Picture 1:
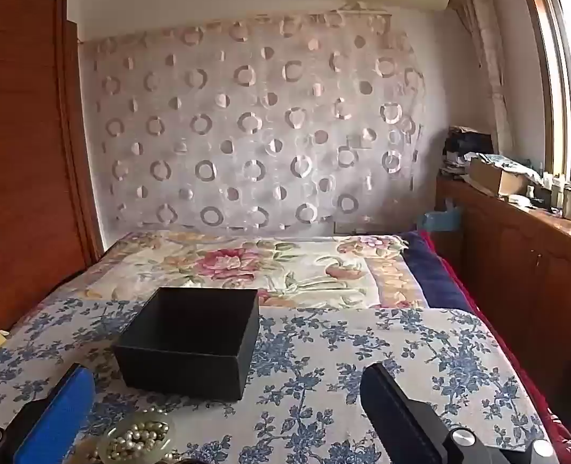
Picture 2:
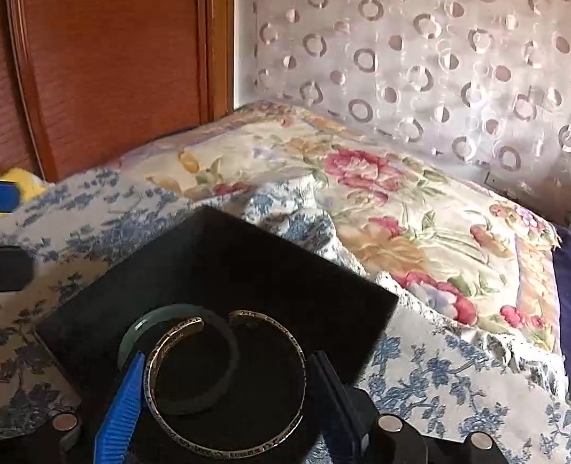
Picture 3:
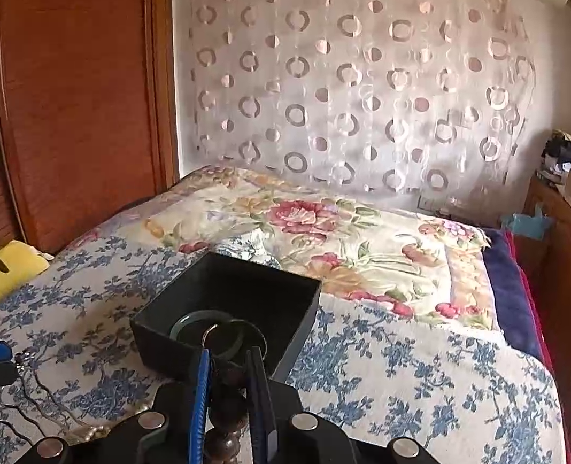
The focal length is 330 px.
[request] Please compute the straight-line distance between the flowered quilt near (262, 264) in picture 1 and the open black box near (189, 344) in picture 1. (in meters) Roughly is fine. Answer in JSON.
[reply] {"estimate_m": 0.9}
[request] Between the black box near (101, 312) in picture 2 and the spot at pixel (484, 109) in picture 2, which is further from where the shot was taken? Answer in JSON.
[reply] {"estimate": "spot at pixel (484, 109) in picture 2"}
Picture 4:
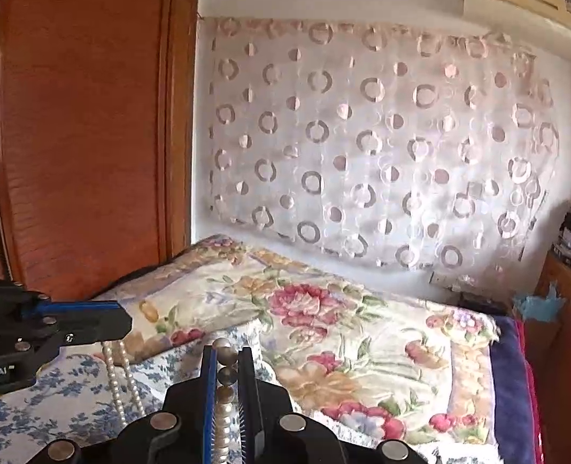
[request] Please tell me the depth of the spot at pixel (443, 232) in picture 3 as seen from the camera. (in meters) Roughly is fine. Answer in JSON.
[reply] {"estimate_m": 1.3}
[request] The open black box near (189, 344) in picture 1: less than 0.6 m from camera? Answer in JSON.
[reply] {"estimate": true}
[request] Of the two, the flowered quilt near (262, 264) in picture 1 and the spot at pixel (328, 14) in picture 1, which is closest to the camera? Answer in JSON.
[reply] {"estimate": "flowered quilt near (262, 264) in picture 1"}
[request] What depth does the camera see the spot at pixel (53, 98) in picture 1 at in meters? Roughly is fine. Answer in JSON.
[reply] {"estimate_m": 1.1}
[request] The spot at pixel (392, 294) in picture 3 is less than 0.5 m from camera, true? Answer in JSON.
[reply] {"estimate": false}
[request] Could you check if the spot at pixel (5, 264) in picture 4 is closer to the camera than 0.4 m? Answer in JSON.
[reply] {"estimate": false}
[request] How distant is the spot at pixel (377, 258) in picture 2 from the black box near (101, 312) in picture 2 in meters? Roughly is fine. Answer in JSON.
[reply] {"estimate_m": 0.6}
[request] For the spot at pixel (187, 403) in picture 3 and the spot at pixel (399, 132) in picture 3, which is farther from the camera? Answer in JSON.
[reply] {"estimate": "spot at pixel (399, 132) in picture 3"}
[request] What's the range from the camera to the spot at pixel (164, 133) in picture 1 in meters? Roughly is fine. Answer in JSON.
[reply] {"estimate_m": 2.1}
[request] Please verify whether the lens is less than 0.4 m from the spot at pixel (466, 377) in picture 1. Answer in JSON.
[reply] {"estimate": true}
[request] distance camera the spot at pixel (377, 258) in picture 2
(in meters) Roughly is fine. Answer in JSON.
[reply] {"estimate_m": 0.7}
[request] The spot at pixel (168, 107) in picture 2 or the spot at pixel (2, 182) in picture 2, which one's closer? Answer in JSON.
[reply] {"estimate": "spot at pixel (2, 182) in picture 2"}
